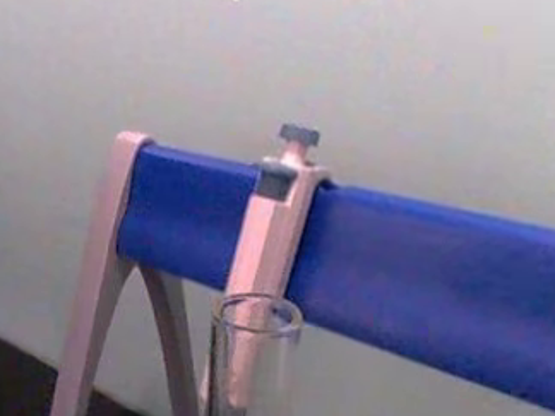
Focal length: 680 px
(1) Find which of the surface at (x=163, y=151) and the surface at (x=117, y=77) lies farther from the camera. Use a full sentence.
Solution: Of the surface at (x=163, y=151) and the surface at (x=117, y=77), the one sitting further away is the surface at (x=117, y=77).
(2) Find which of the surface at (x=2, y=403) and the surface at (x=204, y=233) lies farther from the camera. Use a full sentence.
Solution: Of the surface at (x=2, y=403) and the surface at (x=204, y=233), the one sitting further away is the surface at (x=2, y=403).
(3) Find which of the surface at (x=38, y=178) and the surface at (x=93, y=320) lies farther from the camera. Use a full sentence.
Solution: Of the surface at (x=38, y=178) and the surface at (x=93, y=320), the one sitting further away is the surface at (x=38, y=178).
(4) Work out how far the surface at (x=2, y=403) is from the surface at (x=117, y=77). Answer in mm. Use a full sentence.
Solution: The estimated distance from the surface at (x=117, y=77) to the surface at (x=2, y=403) is 313 millimeters.
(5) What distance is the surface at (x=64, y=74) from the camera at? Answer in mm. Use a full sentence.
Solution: From where the picture was taken, the surface at (x=64, y=74) is about 586 millimeters away.
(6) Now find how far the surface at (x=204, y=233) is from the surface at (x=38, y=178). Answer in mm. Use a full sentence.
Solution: The distance from the surface at (x=38, y=178) to the surface at (x=204, y=233) is 329 millimeters.
